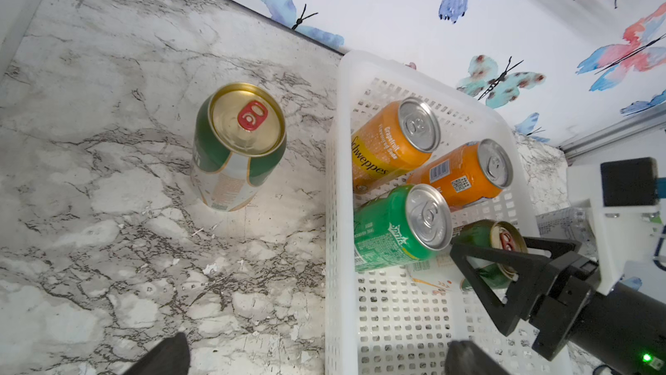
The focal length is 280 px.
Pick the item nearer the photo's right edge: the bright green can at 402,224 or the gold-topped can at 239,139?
the bright green can
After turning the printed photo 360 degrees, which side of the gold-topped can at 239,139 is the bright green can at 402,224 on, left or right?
right
